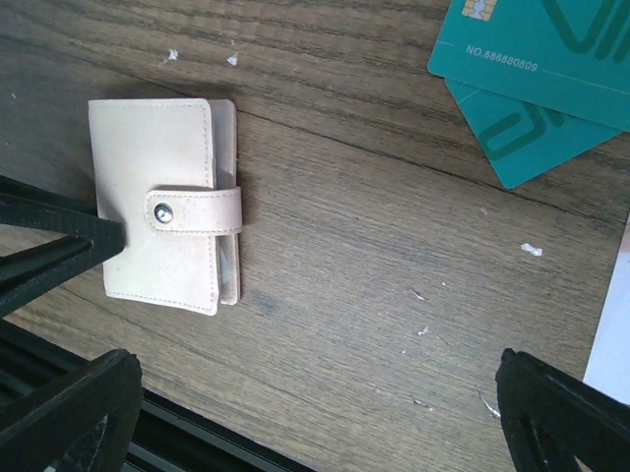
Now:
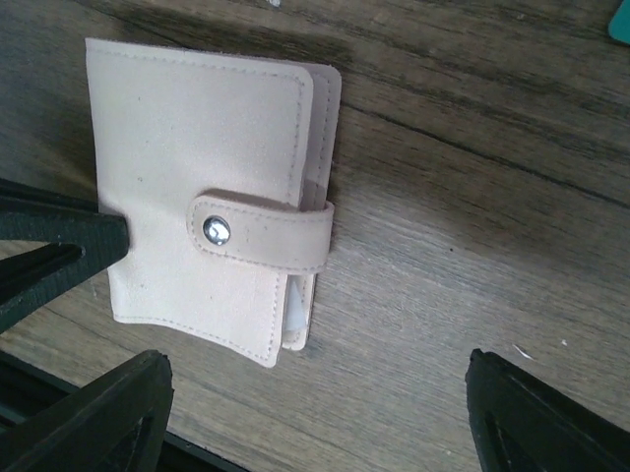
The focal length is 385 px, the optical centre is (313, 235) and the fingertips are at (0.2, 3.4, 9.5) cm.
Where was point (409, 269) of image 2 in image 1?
[331, 236]
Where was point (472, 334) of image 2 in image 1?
[381, 284]
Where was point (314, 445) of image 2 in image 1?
[275, 396]
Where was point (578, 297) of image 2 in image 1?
[446, 247]
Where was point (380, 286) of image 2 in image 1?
[312, 251]
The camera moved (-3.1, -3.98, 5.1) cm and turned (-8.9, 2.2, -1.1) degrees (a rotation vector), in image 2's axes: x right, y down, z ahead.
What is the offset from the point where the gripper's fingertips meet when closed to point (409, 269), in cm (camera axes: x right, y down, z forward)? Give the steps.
Match in image 1: (331, 236)
Lens distortion: small
Corrected for the turn = (331, 236) rotated by (8.9, -2.2, 1.1) degrees = (317, 176)
Parallax in y = 176 - 269 = -93 px
Pixels from centre = 176 - 235 = -59 px
Depth = (focal length · move down - pixels from centre · move ahead) / parallax = (385 · (-3.98) - (-59) · 5.1) / (-93) = (-1532.3 - (-300.9)) / (-93) = -1231.4 / (-93) = 13.2 cm
Right of the camera = (x - centre x) · depth / focal length = (409 - 313) · 13.2 / 385 = 3.3 cm
Down from the camera = (y - centre y) · depth / focal length = (269 - 235) · 13.2 / 385 = 1.2 cm
From the fingertips = (right, down, depth) - fingertips = (3.3, 1.2, 13.2) - (0.2, 3.4, 9.5) = (3.1, -2.2, 3.7) cm
If I closed now, would that point be between the fingertips? no
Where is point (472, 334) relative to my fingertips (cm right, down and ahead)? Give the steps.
Match in image 1: (381, 284)
Lens distortion: small
Corrected for the turn = (381, 284) rotated by (8.9, -2.2, 1.1) degrees = (365, 225)
Parallax in y = 225 - 334 = -109 px
Pixels from centre = 225 - 235 = -10 px
Depth = (focal length · move down - pixels from centre · move ahead) / parallax = (385 · (-3.98) - (-10) · 5.1) / (-109) = (-1532.3 - (-51)) / (-109) = -1481.3 / (-109) = 13.6 cm
Right of the camera = (x - centre x) · depth / focal length = (472 - 313) · 13.6 / 385 = 5.6 cm
Down from the camera = (y - centre y) · depth / focal length = (334 - 235) · 13.6 / 385 = 3.5 cm
From the fingertips = (right, down, depth) - fingertips = (5.6, 3.5, 13.6) - (0.2, 3.4, 9.5) = (5.4, 0.1, 4.1) cm
If I closed now, would that point be between the fingertips? no
